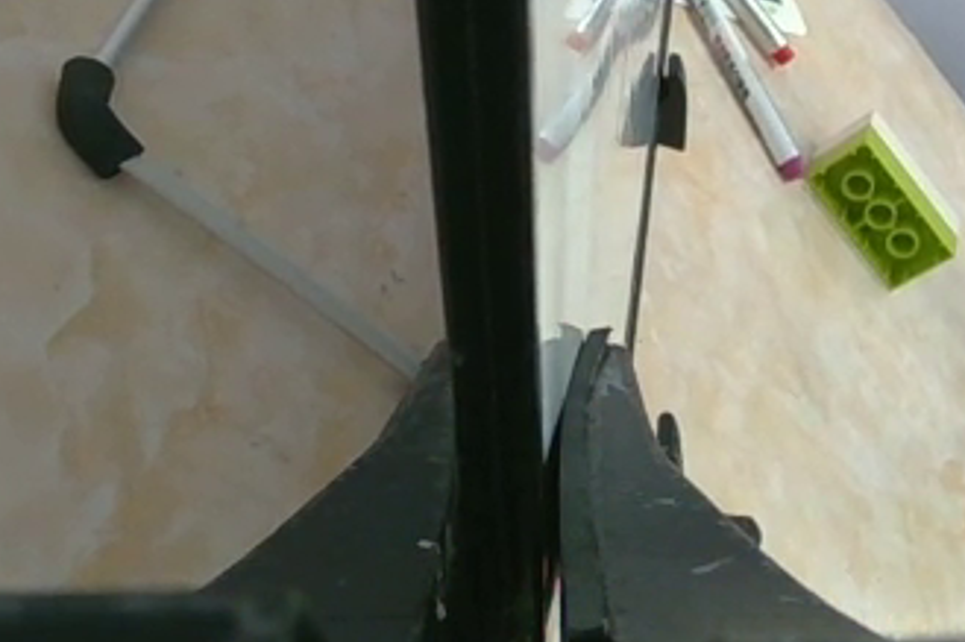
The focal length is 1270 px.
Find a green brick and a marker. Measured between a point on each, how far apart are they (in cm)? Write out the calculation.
Green brick: at (893, 221), depth ≈ 53.9 cm
Marker: at (737, 74), depth ≈ 53.5 cm
Difference across the image ≈ 9.1 cm
Depth difference = 53.9 − 53.5 = 0.4 cm
Total distance = √(difference across the image² + depth difference²) = √(9.1² + 0.4²) = 9.1 cm
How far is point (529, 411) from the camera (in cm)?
9.4
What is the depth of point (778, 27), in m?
0.62
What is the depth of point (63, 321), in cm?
23.4
